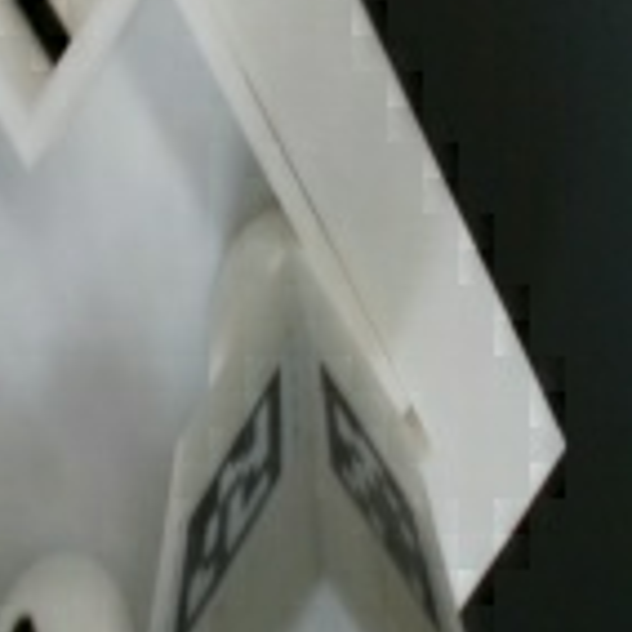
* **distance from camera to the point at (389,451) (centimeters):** 11.1
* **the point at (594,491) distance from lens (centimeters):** 17.9
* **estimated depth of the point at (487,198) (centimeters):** 16.3
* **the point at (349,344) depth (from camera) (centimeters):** 12.3
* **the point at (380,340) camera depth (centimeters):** 13.5
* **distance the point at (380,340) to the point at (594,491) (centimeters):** 7.5
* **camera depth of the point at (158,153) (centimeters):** 15.0
